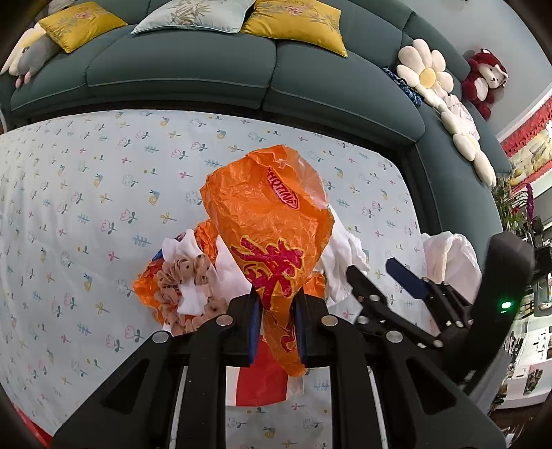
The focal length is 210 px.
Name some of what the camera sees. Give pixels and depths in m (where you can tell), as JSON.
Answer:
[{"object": "bench", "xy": [86, 207]}, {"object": "orange bag", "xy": [267, 225], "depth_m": 0.096}]

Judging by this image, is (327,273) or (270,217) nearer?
(270,217)

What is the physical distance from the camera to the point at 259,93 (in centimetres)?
62.0

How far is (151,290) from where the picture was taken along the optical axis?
17.0 centimetres

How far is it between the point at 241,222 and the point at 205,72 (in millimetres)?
669

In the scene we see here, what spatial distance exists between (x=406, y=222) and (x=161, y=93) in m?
0.806

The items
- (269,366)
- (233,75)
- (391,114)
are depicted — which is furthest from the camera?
(391,114)

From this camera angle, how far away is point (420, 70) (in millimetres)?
806

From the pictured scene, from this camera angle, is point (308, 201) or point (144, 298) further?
point (144, 298)

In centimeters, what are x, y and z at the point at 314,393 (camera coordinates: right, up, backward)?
(4.7, -20.6, -19.6)

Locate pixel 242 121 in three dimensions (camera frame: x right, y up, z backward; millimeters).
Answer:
(-56, 169, -318)

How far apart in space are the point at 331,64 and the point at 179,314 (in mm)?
844

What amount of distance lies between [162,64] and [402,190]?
0.765 metres

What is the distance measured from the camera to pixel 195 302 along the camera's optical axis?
150 mm

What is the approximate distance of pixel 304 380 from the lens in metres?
0.201

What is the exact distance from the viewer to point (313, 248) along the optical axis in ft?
0.330

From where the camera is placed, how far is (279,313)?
3.72 inches

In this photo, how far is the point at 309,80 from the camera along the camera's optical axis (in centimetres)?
58.0
